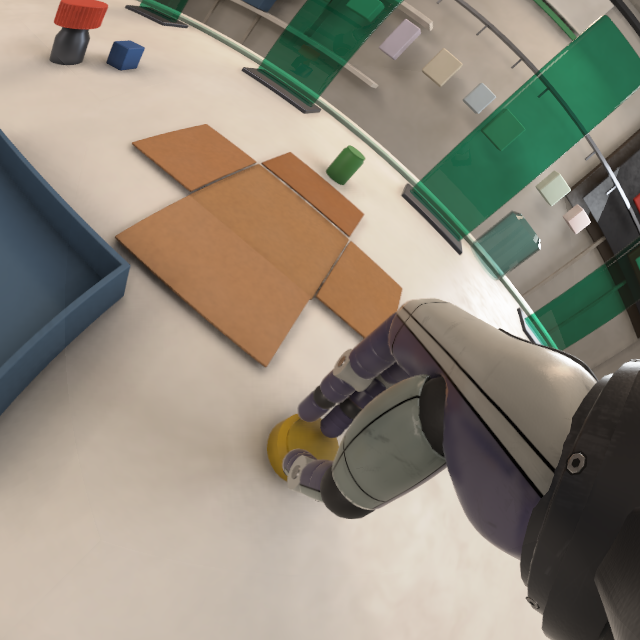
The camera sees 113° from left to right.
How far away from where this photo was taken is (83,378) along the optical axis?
13.5cm

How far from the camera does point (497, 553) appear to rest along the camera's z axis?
9.51 inches

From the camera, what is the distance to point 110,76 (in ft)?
0.896

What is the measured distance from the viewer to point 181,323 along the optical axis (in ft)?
0.621

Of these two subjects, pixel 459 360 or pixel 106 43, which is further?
pixel 106 43

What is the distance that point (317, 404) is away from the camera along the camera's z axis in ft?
0.548

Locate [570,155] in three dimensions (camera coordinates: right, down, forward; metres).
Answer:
(1.829, -1.201, 1.661)

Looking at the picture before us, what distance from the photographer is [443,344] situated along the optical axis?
87 millimetres

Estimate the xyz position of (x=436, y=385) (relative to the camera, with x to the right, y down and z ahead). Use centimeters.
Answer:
(3.0, 1.7, 8.0)

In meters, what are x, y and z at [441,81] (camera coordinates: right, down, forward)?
(0.744, -1.460, 1.519)

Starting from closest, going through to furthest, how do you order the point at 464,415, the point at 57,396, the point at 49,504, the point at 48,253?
the point at 464,415, the point at 49,504, the point at 57,396, the point at 48,253

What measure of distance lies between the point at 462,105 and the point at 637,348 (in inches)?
111.51

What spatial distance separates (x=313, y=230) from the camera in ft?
1.083

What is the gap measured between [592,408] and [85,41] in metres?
0.543

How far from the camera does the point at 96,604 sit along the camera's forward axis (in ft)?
0.260

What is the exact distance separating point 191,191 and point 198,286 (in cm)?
10.4

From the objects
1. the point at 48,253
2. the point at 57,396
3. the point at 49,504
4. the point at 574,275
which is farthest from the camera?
the point at 574,275

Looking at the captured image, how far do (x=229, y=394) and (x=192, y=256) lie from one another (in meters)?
0.100

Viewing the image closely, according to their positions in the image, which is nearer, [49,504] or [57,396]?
[49,504]

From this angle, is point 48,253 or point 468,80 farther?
point 468,80

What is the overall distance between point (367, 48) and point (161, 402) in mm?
2557

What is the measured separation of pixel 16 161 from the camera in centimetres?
13.1

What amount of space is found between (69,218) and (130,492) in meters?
0.154
